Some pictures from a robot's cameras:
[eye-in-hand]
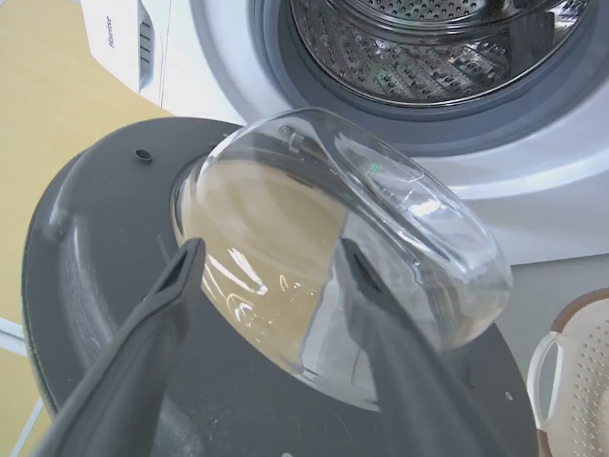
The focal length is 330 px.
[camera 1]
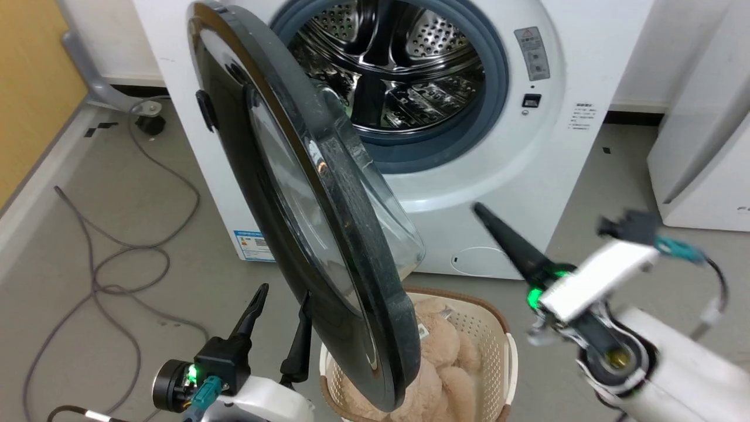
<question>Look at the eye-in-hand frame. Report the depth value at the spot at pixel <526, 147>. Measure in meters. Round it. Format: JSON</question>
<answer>{"estimate_m": 0.40}</answer>
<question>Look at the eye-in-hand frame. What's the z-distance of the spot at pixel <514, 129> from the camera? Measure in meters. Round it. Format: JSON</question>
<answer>{"estimate_m": 0.38}</answer>
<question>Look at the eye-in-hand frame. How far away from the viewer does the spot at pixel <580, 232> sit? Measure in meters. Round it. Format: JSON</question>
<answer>{"estimate_m": 0.49}</answer>
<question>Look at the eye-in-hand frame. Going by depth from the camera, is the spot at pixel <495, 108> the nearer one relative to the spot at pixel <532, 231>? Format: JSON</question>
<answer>{"estimate": true}</answer>
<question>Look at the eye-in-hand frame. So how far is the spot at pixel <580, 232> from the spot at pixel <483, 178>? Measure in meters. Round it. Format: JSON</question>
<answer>{"estimate_m": 0.17}</answer>
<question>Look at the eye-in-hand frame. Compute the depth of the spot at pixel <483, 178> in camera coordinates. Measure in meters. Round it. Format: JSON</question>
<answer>{"estimate_m": 0.46}</answer>
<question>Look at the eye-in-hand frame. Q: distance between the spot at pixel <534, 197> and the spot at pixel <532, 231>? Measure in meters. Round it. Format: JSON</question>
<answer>{"estimate_m": 0.09}</answer>
